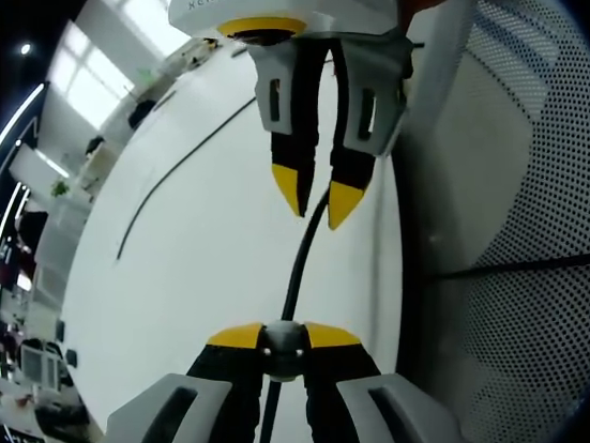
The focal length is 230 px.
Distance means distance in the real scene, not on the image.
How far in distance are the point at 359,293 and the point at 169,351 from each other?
0.26 metres

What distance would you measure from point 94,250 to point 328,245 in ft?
2.42

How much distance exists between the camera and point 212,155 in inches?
15.93

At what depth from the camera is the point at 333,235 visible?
0.752 feet

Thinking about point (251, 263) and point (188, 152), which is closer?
point (251, 263)

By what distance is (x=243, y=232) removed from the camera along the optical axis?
0.922ft

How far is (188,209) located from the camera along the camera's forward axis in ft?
1.17

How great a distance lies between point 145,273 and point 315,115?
381 millimetres

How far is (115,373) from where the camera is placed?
257 mm

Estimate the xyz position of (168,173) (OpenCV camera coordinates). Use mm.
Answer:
(-292, -112, 461)

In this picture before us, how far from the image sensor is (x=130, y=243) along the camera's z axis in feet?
1.33

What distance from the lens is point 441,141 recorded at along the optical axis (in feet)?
0.73

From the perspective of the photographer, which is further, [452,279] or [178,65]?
[178,65]

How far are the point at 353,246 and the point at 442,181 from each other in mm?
122

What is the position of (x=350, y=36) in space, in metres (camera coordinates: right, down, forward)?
(0.026, -0.080, 0.072)

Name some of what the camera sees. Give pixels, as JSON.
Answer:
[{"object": "small grey cable gland", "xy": [281, 350]}]

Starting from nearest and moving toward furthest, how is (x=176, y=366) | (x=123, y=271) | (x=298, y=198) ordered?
(x=298, y=198) < (x=176, y=366) < (x=123, y=271)

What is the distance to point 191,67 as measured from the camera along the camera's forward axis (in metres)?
1.11
